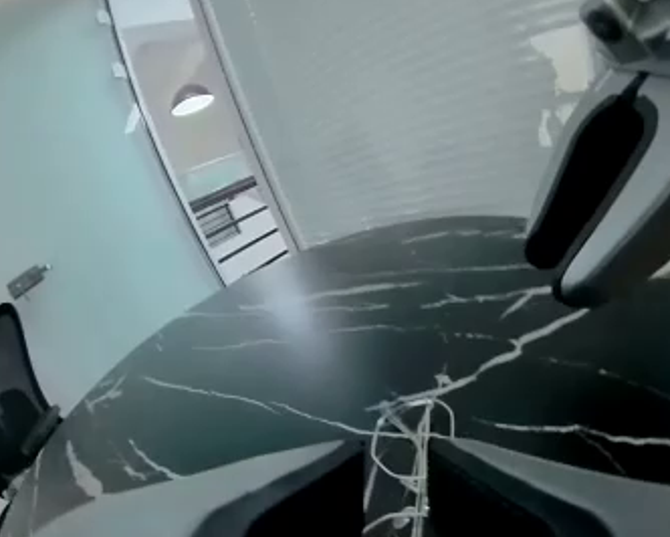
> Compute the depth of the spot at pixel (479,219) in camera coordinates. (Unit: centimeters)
About 44.5 centimetres.
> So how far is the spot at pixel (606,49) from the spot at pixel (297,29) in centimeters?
About 67.9 centimetres.
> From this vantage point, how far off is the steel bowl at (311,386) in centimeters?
I can't tell, because I don't see any steel bowl.
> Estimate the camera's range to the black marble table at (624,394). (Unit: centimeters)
About 11.2 centimetres.
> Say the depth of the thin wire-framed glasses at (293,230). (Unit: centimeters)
I don't see any thin wire-framed glasses in this image.
